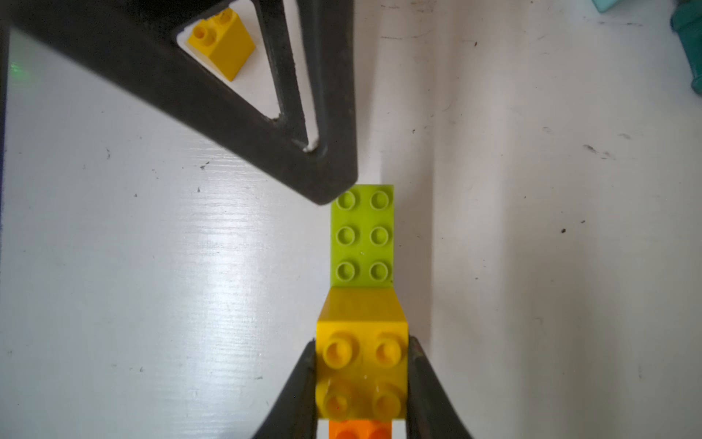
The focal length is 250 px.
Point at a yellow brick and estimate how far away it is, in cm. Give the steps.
Pixel: (362, 323)
Endpoints: (316, 353), (406, 354)
Size in the image = sqrt((406 - 316)^2 + (354 - 353)^2) = 90 px
Actual size ≈ 3.1 cm
Distance from the camera = focal length * actual size / size in the image = 250 * 3.1 / 90 = 8.6 cm
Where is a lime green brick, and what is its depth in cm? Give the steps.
Pixel: (364, 207)
Endpoints: (331, 235), (393, 236)
Size in the image = sqrt((393 - 331)^2 + (236 - 235)^2) = 62 px
Actual size ≈ 3.1 cm
Distance from the camera = focal length * actual size / size in the image = 250 * 3.1 / 62 = 12.5 cm
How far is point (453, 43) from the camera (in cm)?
18.6
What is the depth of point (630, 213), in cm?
19.5
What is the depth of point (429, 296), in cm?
18.6
